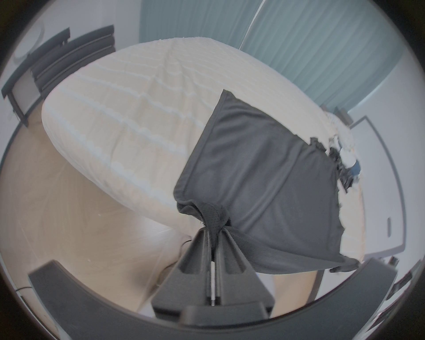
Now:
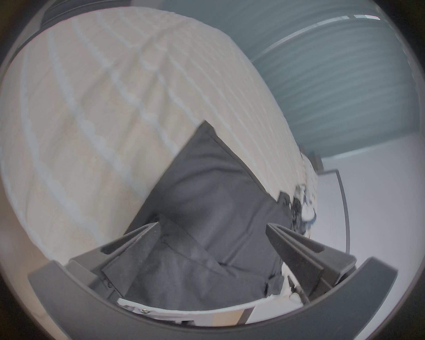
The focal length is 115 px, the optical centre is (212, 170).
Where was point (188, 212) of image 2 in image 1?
[233, 137]
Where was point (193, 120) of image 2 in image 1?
[216, 93]
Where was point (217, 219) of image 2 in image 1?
[257, 144]
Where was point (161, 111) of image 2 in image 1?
[195, 91]
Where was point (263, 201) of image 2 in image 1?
[294, 140]
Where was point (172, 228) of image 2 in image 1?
[225, 145]
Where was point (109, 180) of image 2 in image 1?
[179, 122]
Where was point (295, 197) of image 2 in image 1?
[330, 147]
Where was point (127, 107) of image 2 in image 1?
[176, 92]
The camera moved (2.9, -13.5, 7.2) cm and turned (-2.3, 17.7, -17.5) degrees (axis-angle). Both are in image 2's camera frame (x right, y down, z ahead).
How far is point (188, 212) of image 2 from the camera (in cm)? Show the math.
Same point in image 1: (233, 137)
Lens distortion: small
Without the rotation = (233, 137) rotated by (2.3, -17.7, 17.5) degrees = (207, 135)
Parallax in y = 135 - 212 = -77 px
Pixels from centre = 135 - 170 = -35 px
Depth = (focal length * move down - pixels from centre * move ahead) / parallax = (115 * (-13.5) - (-35) * 7.2) / (-77) = (-1552.5 - (-252)) / (-77) = -1300.5 / (-77) = 16.9 cm
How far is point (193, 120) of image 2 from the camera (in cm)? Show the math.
Same point in image 1: (216, 93)
Lens distortion: too large to triangulate
Estimated depth ≈ 20.8 cm
